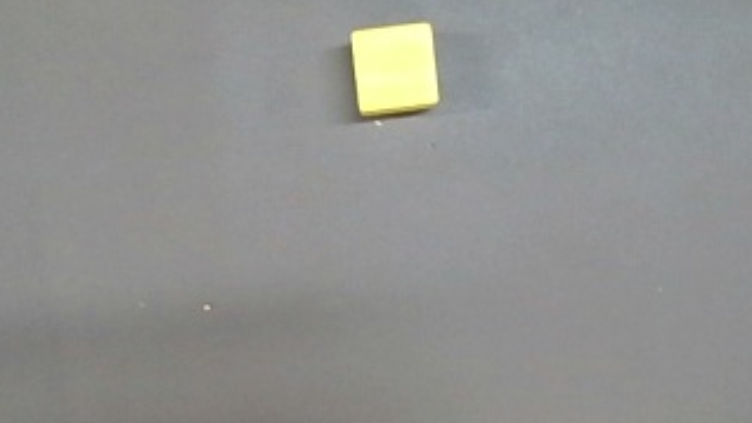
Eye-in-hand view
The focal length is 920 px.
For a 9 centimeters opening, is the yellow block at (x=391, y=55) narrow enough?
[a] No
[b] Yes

[b] Yes

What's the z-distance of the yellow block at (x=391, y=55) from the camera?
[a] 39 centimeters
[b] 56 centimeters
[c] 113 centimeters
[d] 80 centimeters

[b] 56 centimeters

